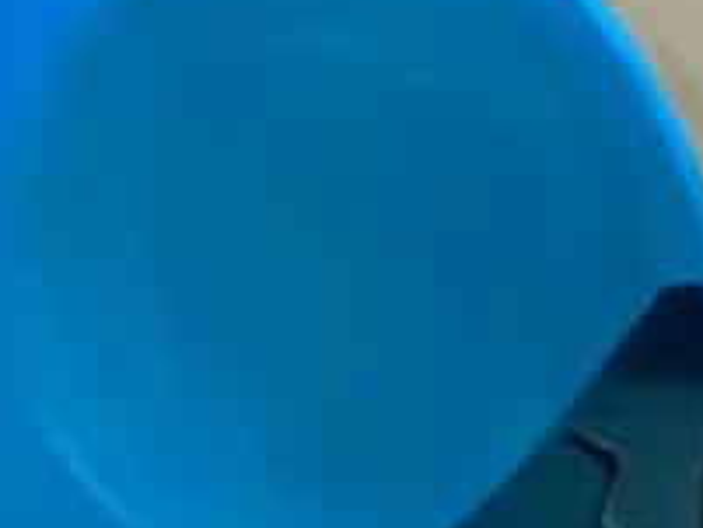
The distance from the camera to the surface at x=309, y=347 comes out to 153 millimeters.
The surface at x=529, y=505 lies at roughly 66 millimeters from the camera.
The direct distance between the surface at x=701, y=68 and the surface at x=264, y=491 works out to 311 millimeters.
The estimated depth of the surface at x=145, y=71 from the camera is 151 millimeters.
